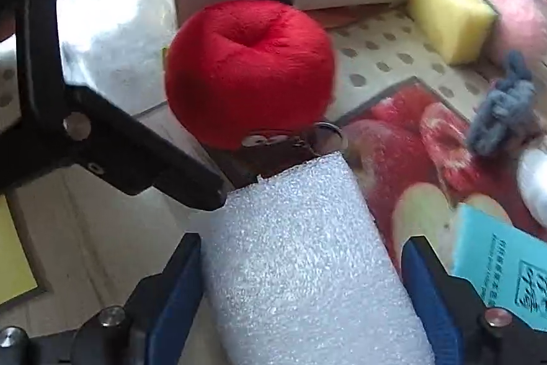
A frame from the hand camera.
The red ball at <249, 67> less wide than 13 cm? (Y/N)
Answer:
Y
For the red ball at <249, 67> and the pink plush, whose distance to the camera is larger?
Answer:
pink plush
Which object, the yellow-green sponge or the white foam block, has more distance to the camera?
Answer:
yellow-green sponge
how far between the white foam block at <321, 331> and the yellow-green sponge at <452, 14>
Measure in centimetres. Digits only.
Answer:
18.9
